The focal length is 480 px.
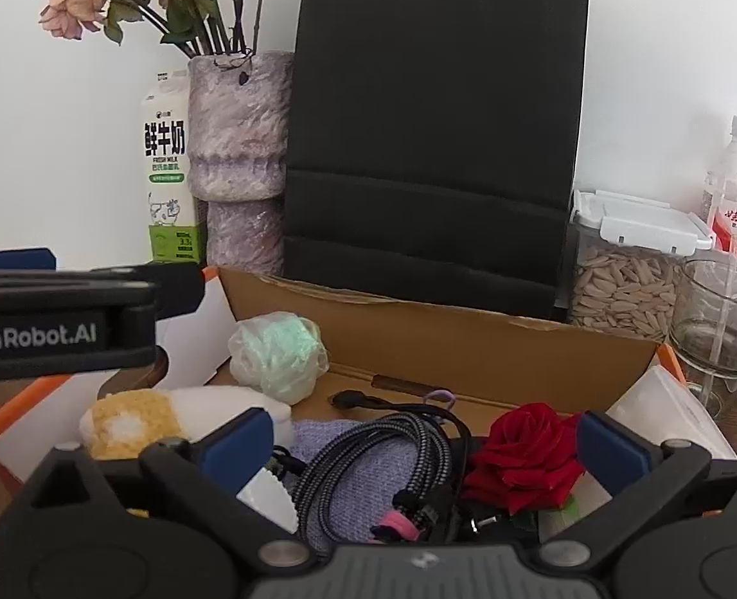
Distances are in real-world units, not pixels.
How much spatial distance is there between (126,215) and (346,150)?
50.5cm

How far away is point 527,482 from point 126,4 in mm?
529

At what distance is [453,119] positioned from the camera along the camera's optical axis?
0.348m

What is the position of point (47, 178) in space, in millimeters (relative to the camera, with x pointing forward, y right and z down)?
(807, -675, -246)

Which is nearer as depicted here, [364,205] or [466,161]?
[466,161]

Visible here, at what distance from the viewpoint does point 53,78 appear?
2.296ft

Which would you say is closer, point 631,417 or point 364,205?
point 631,417

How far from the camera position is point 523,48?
0.299 metres

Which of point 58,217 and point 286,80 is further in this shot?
point 58,217

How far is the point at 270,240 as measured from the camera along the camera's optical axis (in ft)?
1.628

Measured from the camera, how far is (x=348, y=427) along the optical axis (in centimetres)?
26.7

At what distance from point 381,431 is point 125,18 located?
1.526 ft

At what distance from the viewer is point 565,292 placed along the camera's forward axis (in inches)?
14.65

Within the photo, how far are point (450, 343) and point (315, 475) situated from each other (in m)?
0.127

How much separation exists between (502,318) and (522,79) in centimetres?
17.5

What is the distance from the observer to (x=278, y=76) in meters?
0.419

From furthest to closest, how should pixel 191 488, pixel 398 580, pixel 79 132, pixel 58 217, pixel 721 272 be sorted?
pixel 58 217
pixel 79 132
pixel 721 272
pixel 191 488
pixel 398 580

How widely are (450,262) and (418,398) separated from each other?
124 millimetres

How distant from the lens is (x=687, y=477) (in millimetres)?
66

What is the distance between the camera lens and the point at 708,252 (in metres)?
0.298

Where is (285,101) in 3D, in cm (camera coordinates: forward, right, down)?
(43.4, -8.4, -19.1)

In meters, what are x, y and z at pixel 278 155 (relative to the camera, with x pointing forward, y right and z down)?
(0.448, -0.090, -0.140)

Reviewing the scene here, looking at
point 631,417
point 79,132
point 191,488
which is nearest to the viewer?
point 191,488
